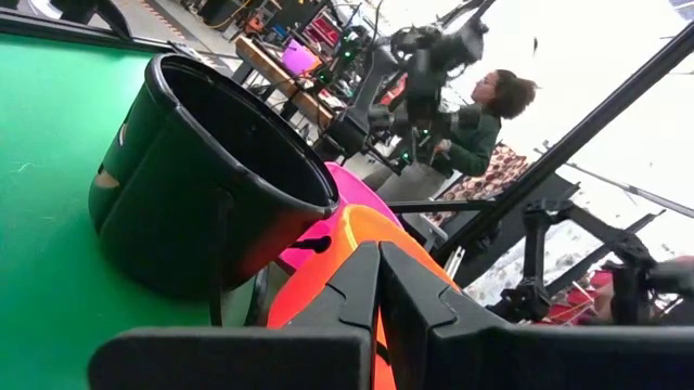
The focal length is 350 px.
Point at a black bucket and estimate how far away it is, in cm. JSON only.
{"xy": [208, 155], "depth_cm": 20.6}
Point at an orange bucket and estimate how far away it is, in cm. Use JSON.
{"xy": [362, 226], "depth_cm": 33.8}
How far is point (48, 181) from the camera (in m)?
0.280
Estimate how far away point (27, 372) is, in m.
0.185
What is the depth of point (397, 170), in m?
2.134
